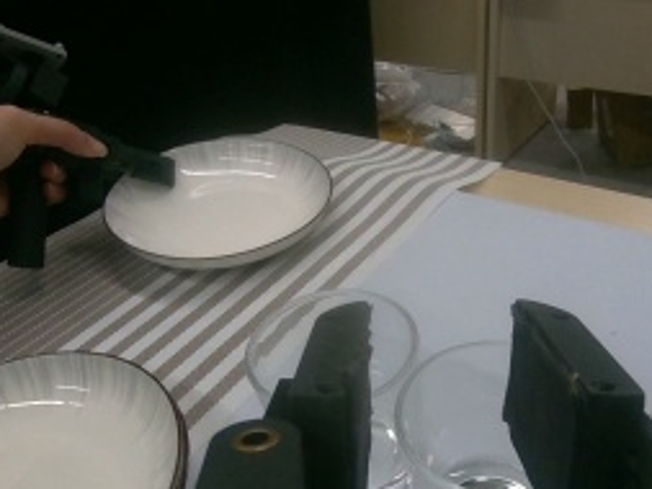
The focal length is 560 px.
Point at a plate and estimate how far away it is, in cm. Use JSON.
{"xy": [246, 202], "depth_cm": 50.9}
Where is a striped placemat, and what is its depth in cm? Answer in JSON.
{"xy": [104, 302], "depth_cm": 41.6}
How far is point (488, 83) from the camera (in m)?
1.725
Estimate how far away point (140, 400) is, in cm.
29.7
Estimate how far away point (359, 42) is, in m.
1.413
